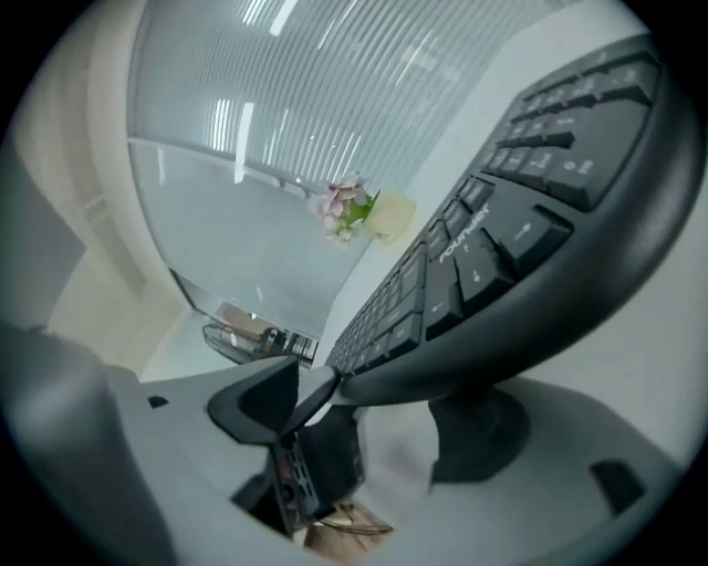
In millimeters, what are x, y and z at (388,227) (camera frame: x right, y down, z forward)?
(61, -101, 316)

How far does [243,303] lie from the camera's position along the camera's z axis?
1.112 metres

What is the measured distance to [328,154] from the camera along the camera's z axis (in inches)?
16.62

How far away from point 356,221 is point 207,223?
0.826 meters

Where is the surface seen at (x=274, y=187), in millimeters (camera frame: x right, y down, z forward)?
(-286, -318, 504)

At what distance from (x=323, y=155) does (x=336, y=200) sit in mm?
276

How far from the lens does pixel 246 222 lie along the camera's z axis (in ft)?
2.043

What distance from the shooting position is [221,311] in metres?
1.585

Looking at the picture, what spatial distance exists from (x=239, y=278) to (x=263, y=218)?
0.512 meters

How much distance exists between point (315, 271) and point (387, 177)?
1.670 ft

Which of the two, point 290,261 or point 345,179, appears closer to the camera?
point 345,179

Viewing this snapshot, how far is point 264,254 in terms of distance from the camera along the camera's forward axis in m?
0.742

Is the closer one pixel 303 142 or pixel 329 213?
pixel 329 213

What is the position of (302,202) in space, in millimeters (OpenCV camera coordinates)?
(-194, -269, 545)

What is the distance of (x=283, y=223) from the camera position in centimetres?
61.3

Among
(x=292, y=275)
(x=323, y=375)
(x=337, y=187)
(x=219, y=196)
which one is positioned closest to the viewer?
(x=323, y=375)

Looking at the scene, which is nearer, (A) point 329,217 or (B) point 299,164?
(A) point 329,217

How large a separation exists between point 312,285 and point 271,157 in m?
0.600

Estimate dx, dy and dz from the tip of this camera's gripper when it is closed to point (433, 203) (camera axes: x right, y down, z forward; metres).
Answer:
(0.127, -0.172, 0.133)

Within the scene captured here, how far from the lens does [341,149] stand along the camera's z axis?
1.334 feet

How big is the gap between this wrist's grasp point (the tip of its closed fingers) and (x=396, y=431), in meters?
0.090

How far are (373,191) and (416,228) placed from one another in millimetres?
298

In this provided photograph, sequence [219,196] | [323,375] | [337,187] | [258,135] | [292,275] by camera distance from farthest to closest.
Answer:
[292,275] > [219,196] > [258,135] > [337,187] > [323,375]

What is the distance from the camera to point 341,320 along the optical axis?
0.510 meters

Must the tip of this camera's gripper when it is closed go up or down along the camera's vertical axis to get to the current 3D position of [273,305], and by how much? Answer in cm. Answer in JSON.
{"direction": "down", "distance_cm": 13.0}

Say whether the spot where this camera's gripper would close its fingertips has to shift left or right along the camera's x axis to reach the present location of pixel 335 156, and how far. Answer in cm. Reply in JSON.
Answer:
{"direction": "left", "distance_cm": 5.6}

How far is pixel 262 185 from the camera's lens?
505mm
